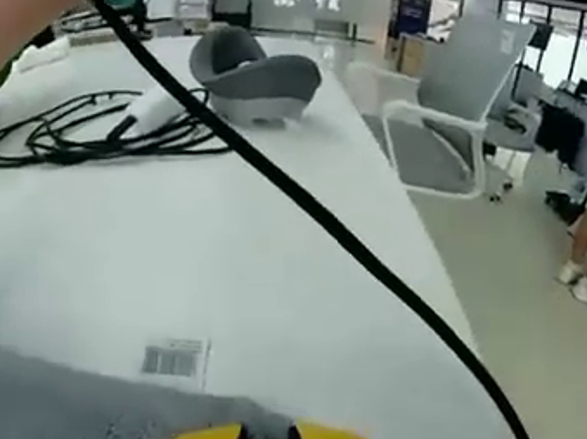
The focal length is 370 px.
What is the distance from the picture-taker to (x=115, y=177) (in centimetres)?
27.1

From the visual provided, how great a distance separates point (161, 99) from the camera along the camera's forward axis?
13.41 inches

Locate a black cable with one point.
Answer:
(352, 249)

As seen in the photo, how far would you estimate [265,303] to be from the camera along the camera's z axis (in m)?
0.176

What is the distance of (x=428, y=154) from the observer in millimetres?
1175

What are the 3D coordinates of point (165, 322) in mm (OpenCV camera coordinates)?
(-59, 47, 158)

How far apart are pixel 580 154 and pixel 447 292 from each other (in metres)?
4.346

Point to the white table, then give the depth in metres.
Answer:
(123,254), 0.194 metres

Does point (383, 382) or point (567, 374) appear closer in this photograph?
point (383, 382)

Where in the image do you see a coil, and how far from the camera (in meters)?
(89, 125), 0.376 meters

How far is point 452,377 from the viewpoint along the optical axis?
0.146 metres

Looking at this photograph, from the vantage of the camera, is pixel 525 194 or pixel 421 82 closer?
pixel 421 82

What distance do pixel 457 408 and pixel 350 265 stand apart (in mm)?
101

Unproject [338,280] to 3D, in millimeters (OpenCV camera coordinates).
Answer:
(24, 33, 195)

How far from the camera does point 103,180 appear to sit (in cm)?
26.5

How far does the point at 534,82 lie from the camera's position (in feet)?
13.834

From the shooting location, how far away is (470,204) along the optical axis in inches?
82.88

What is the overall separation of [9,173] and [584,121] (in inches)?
183.74

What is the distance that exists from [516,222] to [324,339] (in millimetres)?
2339

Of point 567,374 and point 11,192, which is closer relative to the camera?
point 11,192
